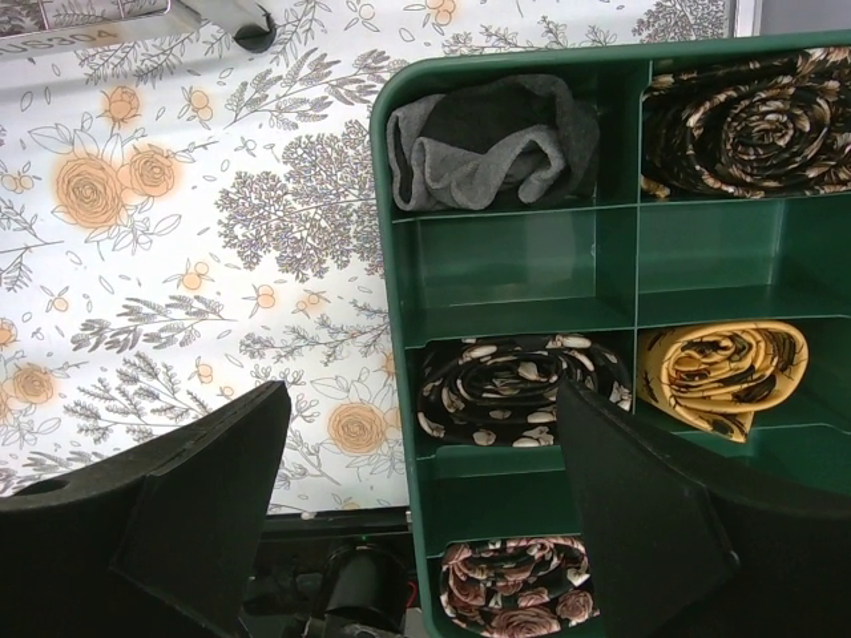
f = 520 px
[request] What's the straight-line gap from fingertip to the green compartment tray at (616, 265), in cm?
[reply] 17.2
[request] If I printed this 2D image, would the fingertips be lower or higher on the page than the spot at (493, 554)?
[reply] higher
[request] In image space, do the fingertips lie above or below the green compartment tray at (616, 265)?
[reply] below
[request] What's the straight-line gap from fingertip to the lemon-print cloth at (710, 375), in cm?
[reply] 20.9
